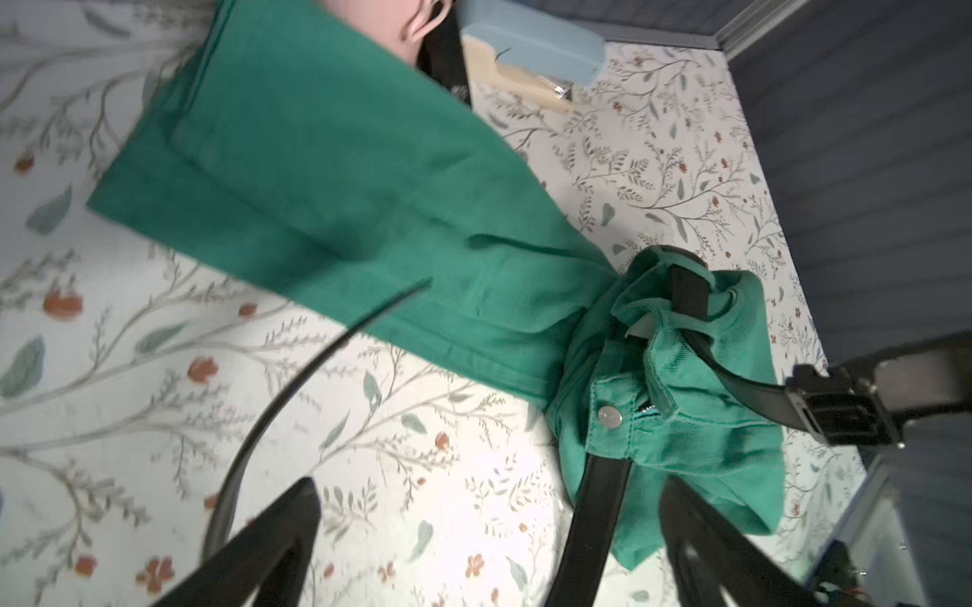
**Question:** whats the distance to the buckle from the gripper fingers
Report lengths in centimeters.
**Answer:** Distance from the fingertips to the buckle: 16.5 cm.

